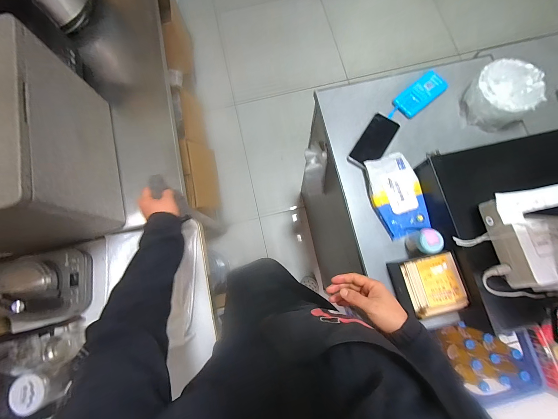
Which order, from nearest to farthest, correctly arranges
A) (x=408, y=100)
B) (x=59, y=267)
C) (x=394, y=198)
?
(x=394, y=198) < (x=408, y=100) < (x=59, y=267)

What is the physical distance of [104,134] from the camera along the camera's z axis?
71.6 centimetres

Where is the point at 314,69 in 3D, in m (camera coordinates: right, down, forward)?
(0.234, -0.918, 1.625)

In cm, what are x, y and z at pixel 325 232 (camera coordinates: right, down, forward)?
(22.2, 11.2, 117.6)

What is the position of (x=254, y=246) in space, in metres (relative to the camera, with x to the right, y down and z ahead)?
(-0.140, 0.216, 1.422)

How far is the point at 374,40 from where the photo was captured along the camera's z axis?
1.496 metres

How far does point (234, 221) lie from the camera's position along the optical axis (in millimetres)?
1405

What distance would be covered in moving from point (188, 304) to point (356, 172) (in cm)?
58.1

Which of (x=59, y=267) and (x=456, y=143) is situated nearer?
(x=456, y=143)

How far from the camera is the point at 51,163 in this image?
515 millimetres

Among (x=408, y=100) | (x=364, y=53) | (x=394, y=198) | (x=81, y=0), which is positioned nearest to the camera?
(x=394, y=198)

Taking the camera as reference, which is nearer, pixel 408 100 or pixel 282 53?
pixel 408 100

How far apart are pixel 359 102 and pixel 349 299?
19.36 inches

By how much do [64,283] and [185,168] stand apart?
0.555 meters

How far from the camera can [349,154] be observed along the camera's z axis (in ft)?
2.050

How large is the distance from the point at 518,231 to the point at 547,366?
58.2 cm

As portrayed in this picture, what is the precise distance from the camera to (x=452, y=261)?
51.4cm

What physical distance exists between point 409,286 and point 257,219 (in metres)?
1.023

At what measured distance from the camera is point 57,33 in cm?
72.8

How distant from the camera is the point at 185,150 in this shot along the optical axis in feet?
3.471

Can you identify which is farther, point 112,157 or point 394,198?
point 112,157

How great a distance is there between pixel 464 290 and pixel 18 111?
943 mm

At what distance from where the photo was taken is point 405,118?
0.632 meters
